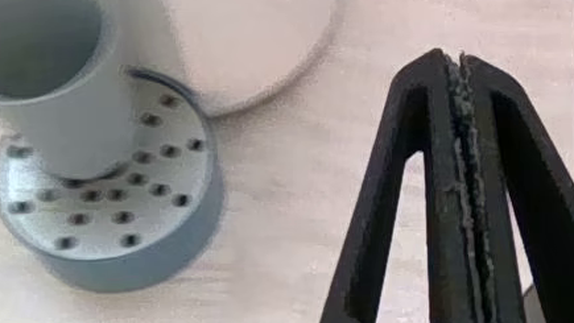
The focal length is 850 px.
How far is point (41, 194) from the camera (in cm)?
46.0
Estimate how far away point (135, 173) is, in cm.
46.6
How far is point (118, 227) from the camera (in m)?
0.450
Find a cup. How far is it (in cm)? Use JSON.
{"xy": [38, 29], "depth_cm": 41.2}
